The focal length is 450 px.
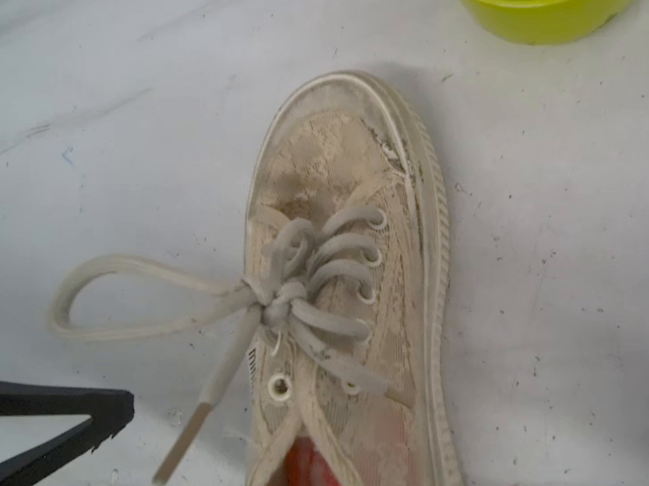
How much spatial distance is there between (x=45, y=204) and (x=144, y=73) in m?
0.118

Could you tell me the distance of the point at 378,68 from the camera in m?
0.270

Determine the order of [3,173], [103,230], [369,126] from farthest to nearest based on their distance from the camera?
[3,173] > [103,230] > [369,126]

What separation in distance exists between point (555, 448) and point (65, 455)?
0.213 meters

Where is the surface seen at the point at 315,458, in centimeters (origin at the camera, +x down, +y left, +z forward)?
(7.5, 0.2, 16.7)

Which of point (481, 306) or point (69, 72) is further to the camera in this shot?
point (69, 72)

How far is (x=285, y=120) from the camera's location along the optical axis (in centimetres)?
24.3

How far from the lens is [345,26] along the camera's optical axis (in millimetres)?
293

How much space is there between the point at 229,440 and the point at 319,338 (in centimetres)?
10.7

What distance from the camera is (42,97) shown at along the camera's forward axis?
43.3cm

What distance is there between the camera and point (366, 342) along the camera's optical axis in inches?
6.91

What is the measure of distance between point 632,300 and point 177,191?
0.908 feet

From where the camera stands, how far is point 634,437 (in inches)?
6.12

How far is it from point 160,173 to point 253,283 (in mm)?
178

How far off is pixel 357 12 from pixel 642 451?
0.903 ft

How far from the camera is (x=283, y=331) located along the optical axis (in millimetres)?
183

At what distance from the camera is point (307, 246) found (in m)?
0.197

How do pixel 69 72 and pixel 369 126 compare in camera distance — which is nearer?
pixel 369 126

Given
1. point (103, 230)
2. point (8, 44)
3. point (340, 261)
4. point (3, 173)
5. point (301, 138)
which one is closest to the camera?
point (340, 261)

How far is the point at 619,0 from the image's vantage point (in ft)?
0.582

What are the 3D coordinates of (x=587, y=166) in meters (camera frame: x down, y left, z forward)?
(-0.035, -0.126, 0.194)

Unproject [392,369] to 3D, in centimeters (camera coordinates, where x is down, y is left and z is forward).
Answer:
(4.6, -2.7, 17.1)
